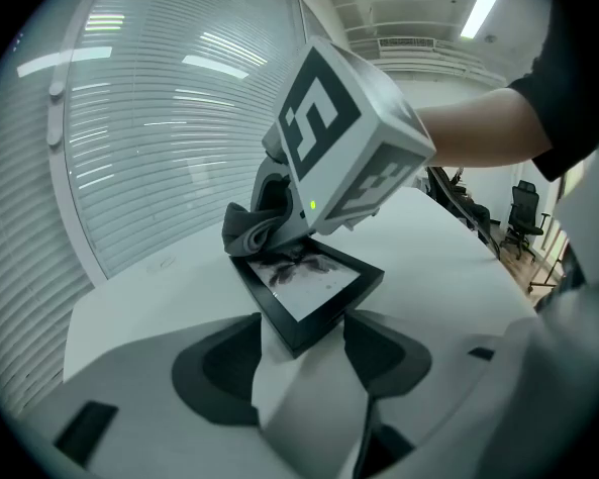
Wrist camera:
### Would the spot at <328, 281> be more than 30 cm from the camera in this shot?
no

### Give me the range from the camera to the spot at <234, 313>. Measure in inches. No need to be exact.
approximately 5 in

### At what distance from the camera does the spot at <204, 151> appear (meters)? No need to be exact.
approximately 0.32 m

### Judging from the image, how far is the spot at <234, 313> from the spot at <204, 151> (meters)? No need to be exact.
approximately 0.40 m

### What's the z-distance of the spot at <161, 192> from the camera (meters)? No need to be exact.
approximately 0.25 m

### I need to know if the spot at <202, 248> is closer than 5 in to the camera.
no

